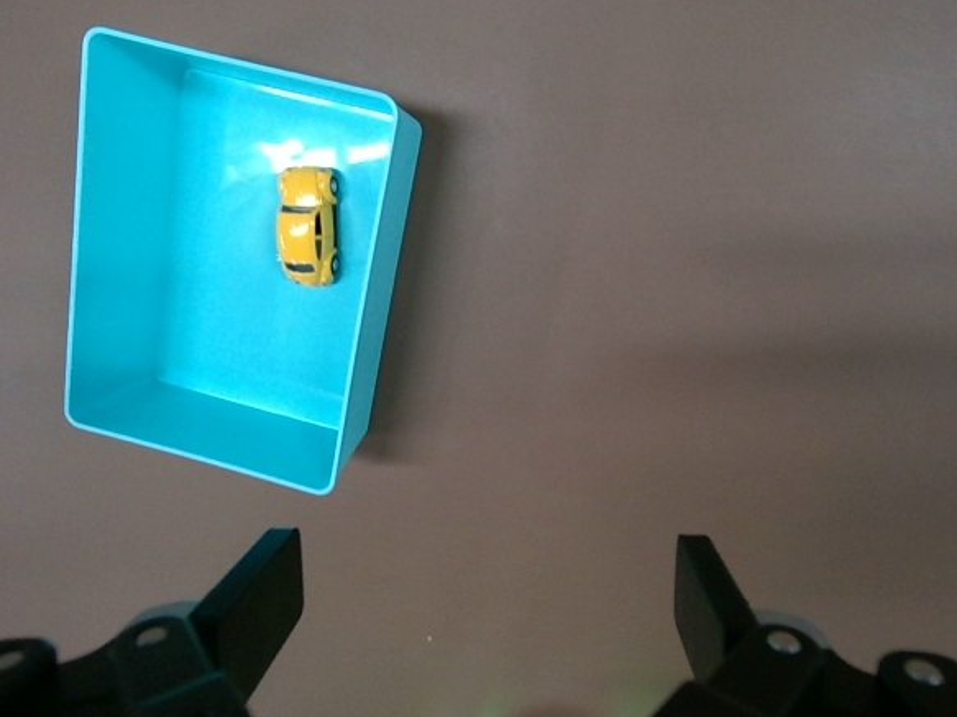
Give me the depth of the yellow beetle car at (307, 248). Report lengths in mm. -> 544
The yellow beetle car at (307, 248) - right of the hand or not? -> No
End effector frame, image vertical: up or down toward the yellow beetle car at (307, 248)? -> up
